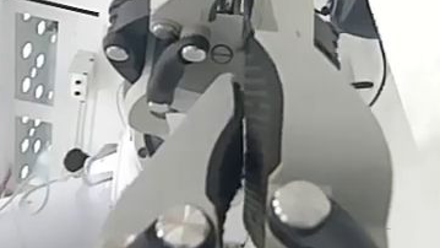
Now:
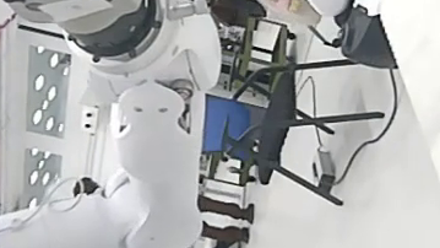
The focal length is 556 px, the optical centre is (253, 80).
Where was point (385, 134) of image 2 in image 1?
[374, 104]
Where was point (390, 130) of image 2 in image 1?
[378, 100]
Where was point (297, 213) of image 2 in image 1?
hidden
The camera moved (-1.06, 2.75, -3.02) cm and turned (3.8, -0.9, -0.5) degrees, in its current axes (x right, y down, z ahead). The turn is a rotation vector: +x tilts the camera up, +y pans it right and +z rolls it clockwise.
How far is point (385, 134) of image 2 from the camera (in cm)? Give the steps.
In image 1: (374, 104)
Lens distortion: small
Corrected for the turn = (374, 104) rotated by (-3.8, 0.9, 0.5) degrees = (383, 142)
Shift in y = 142 - 134 = 8 px, too small to triangulate
Estimated depth ≈ 237.5 cm
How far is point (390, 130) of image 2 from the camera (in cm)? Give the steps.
In image 1: (378, 100)
Lens distortion: small
Corrected for the turn = (378, 100) rotated by (-3.8, 0.9, 0.5) degrees = (387, 138)
Shift in y = 138 - 130 = 8 px, too small to triangulate
Estimated depth ≈ 232.8 cm
